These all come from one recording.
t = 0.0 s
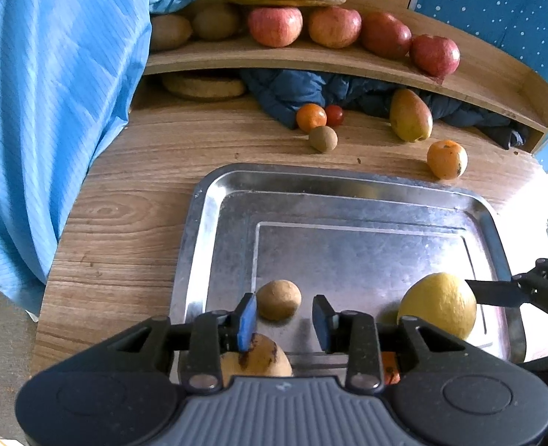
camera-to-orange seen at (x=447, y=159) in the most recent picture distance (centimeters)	24.0
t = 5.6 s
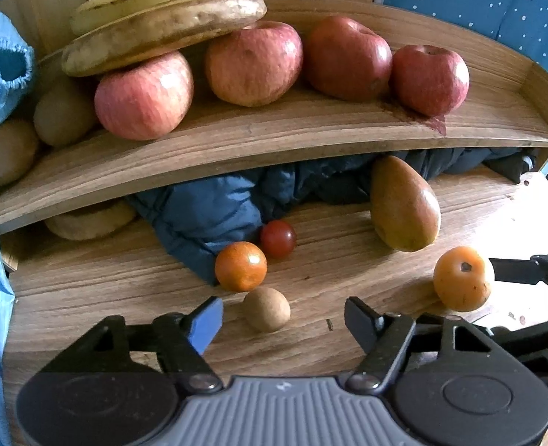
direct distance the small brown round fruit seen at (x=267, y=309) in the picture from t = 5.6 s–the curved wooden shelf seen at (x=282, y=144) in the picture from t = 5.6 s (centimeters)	10.0
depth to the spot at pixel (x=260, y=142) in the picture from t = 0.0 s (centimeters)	28.2
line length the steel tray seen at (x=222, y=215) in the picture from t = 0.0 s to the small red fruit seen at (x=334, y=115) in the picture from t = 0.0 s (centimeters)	17.5
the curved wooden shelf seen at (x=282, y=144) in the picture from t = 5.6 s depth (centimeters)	16.5
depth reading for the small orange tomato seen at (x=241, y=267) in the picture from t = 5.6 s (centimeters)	16.5
